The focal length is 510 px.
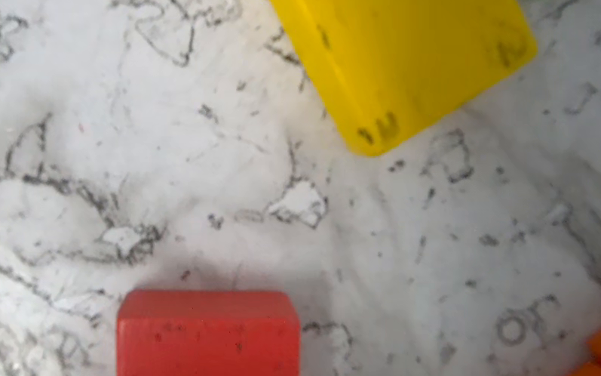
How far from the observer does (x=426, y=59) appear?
8.2 centimetres

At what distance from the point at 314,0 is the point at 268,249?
0.133ft

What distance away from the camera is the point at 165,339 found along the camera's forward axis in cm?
7.6

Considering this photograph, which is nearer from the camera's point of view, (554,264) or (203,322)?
(203,322)

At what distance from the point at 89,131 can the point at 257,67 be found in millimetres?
32

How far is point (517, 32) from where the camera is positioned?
0.277ft

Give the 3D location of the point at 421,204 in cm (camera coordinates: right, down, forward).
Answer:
(2.1, 0.3, 9.9)

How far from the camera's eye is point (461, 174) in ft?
0.329

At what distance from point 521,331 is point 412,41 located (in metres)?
0.057

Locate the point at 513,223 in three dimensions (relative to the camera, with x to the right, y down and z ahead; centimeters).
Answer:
(3.8, 0.6, 10.3)

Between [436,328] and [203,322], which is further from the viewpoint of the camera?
[436,328]

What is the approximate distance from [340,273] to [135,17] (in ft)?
0.187

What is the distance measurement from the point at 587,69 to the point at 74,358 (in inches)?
4.18

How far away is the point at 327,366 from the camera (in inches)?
3.85

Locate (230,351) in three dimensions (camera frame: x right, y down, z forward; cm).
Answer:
(-1.1, 2.4, 7.8)

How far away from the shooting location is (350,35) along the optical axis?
80mm

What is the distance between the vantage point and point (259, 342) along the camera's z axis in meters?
0.078

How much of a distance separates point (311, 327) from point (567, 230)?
0.050 m

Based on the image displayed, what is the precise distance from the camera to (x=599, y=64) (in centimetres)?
10.4

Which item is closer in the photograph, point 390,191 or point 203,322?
point 203,322

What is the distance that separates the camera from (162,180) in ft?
0.293
